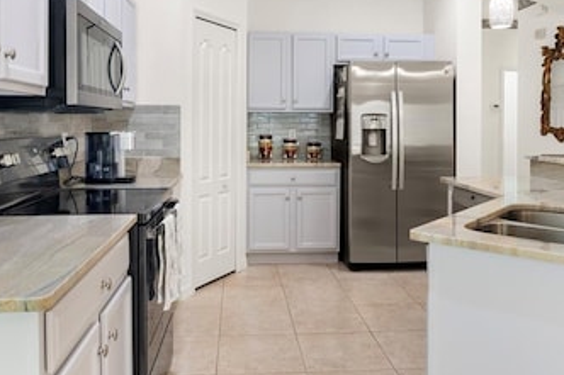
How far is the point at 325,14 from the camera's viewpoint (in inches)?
187

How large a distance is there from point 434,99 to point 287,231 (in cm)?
169

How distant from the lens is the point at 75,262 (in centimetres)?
124

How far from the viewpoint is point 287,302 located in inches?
138

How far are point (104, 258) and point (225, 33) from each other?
265cm

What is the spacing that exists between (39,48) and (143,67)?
170cm

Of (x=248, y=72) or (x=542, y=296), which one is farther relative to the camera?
(x=248, y=72)

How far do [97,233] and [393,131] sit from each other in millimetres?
2990

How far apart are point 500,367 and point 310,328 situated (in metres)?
1.61

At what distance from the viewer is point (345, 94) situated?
161 inches

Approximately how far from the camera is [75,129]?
305 centimetres

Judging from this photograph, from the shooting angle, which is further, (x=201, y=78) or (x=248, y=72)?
(x=248, y=72)

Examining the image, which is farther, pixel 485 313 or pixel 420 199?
pixel 420 199

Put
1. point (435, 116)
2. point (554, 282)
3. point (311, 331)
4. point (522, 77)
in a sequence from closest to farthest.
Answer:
point (554, 282), point (311, 331), point (435, 116), point (522, 77)

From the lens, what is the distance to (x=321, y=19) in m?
4.74

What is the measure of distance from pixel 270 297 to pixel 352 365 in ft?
3.44

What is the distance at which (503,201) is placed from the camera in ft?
7.20

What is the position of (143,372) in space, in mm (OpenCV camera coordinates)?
(-522, 681, 1937)

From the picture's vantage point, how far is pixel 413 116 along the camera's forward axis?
4061 mm

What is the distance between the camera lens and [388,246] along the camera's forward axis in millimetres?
4229

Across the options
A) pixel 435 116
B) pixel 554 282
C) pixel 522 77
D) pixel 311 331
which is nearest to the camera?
pixel 554 282

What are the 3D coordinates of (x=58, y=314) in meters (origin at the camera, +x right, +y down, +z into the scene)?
(-0.51, 0.28, 1.15)

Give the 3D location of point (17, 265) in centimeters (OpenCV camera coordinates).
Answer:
(-65, 18, 121)
